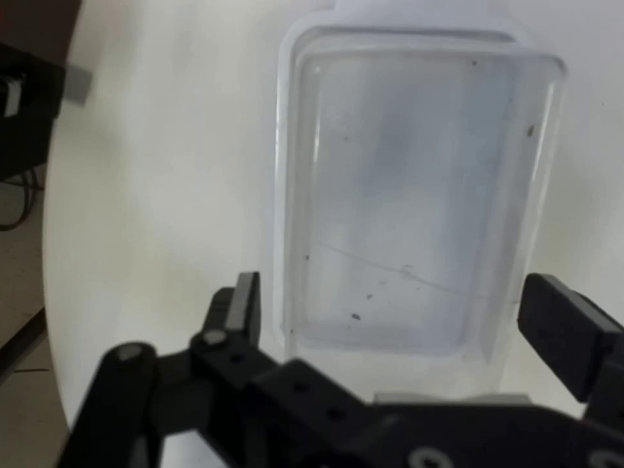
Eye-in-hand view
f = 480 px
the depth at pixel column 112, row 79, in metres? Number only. 0.219
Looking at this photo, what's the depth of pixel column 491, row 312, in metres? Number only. 0.259
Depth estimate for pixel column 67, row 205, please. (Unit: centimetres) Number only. 24.2
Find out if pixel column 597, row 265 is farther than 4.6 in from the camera Yes
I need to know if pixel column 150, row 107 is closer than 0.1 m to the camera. No
